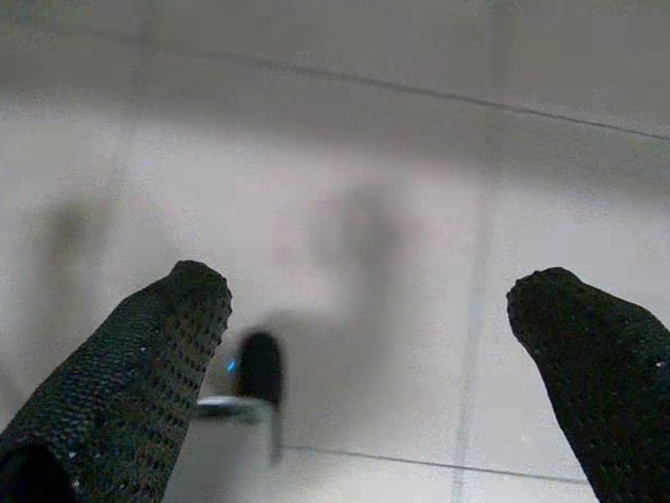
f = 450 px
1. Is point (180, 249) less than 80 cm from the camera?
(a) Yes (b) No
a
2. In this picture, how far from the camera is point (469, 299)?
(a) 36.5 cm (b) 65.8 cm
b
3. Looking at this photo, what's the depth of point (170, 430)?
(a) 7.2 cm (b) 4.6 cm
a
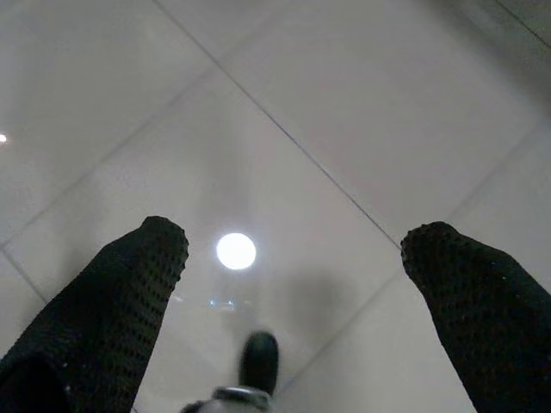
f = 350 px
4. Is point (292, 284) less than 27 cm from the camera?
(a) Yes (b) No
b
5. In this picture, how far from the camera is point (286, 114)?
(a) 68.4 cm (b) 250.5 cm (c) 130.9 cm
a
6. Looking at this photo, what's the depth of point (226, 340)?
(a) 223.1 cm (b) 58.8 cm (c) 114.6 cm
b
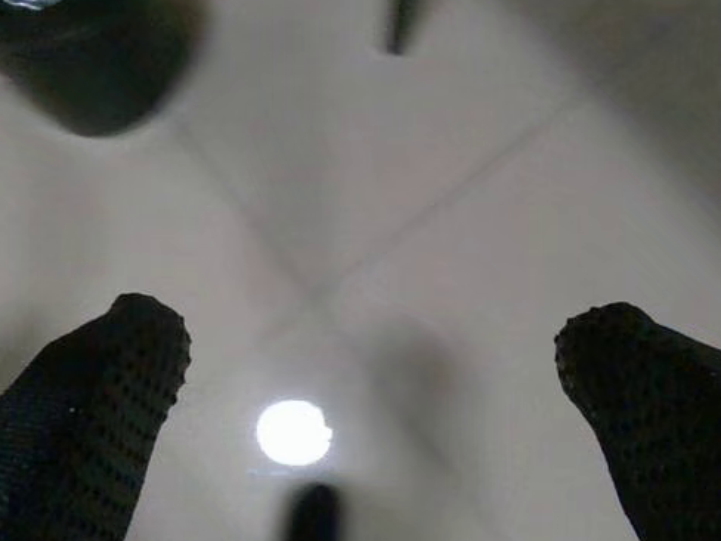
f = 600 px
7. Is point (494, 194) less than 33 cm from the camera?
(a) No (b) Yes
a
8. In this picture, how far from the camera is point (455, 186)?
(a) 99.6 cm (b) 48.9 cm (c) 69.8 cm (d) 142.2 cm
c
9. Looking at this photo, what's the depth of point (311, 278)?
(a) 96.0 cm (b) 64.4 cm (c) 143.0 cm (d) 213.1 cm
b
